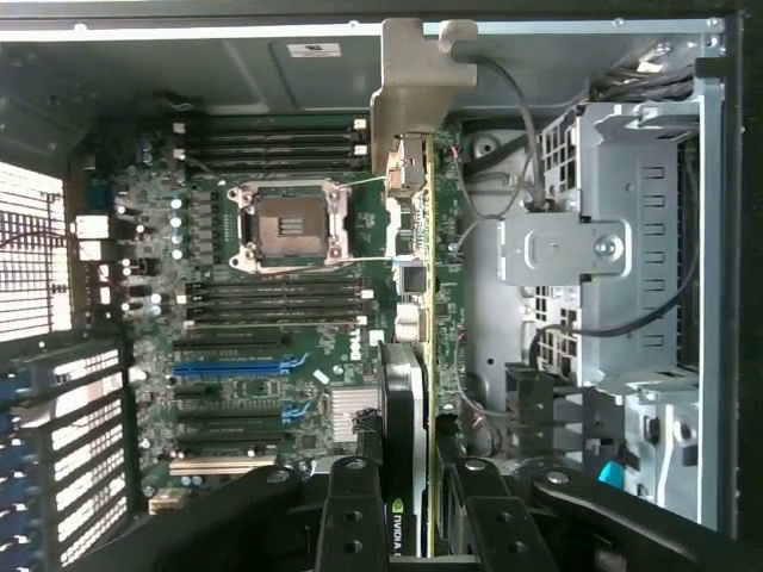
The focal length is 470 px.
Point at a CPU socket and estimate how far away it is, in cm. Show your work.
Pixel: (290, 219)
Opposite edges: (238, 228), (343, 224)
Span in the image = √((343 − 238)² + (228 − 224)²) = 105 px
Actual span ≈ 8.7 cm
Distance = focal length × actual span ÷ span in the image = 470 × 8.7 ÷ 105 = 38.9 cm
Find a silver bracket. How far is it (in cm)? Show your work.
Pixel: (546, 249)
Opposite edges: (499, 251), (625, 247)
Span in the image = √((625 − 499)² + (251 − 247)²) = 126 px
Actual span ≈ 8.7 cm
Distance = focal length × actual span ÷ span in the image = 470 × 8.7 ÷ 126 = 32.5 cm
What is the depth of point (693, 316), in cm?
31.5
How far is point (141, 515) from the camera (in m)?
0.390
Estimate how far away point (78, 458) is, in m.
0.323
